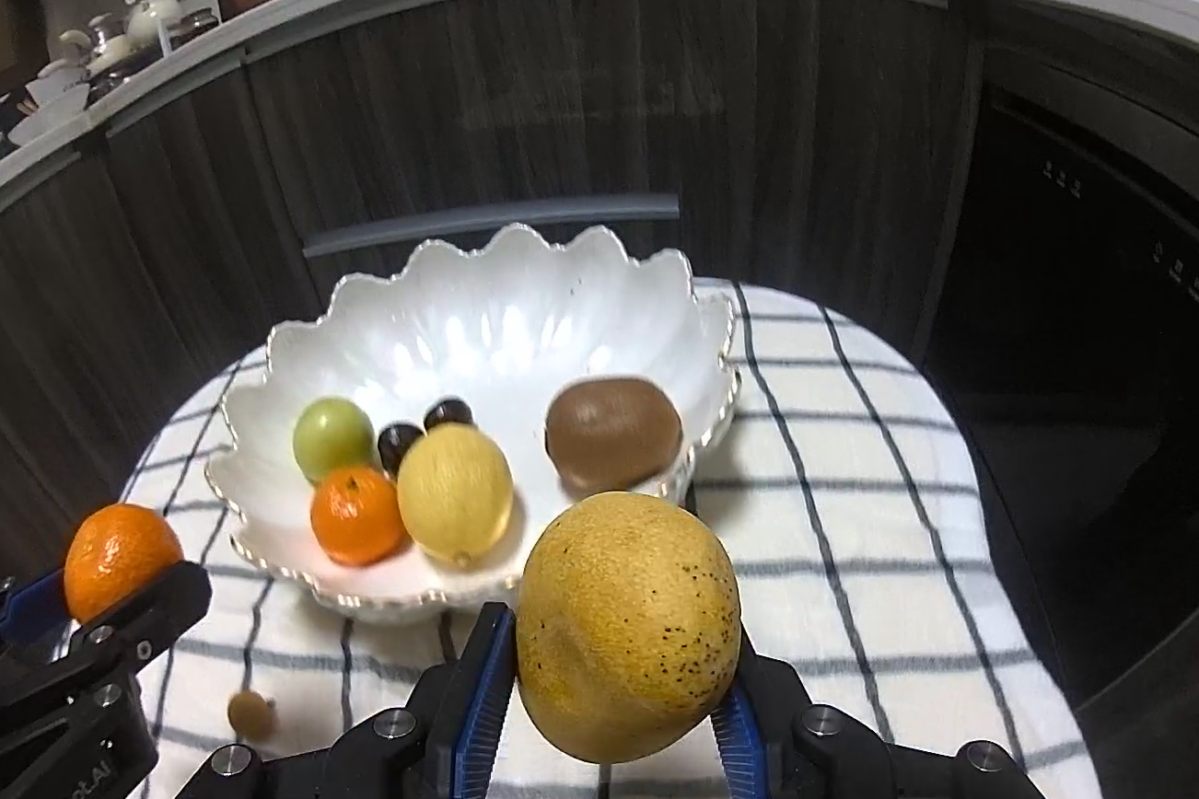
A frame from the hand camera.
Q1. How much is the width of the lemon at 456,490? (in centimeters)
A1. About 6 cm.

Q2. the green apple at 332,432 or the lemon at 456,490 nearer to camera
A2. The lemon.

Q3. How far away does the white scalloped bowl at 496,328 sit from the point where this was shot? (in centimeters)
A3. 38 cm from the camera.

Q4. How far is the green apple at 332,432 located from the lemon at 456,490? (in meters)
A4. Estimated: 0.10 m.

